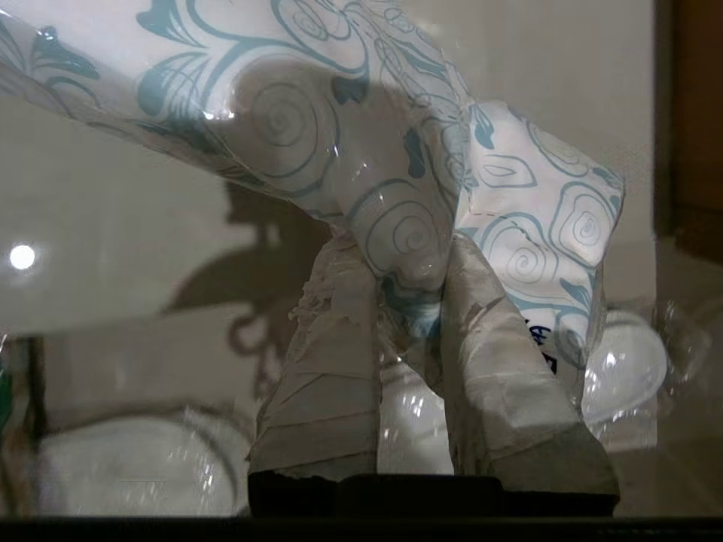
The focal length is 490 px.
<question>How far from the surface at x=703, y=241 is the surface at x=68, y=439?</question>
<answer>~51.8 cm.</answer>
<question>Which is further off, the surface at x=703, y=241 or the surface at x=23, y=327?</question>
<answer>The surface at x=23, y=327.</answer>
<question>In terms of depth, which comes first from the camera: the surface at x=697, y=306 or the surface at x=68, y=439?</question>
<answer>The surface at x=697, y=306.</answer>
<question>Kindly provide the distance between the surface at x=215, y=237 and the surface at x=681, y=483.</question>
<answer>~43.8 cm.</answer>
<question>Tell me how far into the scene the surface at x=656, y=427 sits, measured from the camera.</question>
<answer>~43.7 cm.</answer>
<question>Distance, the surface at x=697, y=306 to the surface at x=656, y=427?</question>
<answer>~14.3 cm.</answer>
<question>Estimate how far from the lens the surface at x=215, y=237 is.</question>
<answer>~39.0 cm.</answer>
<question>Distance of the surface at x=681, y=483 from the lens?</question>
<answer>~40.6 cm.</answer>
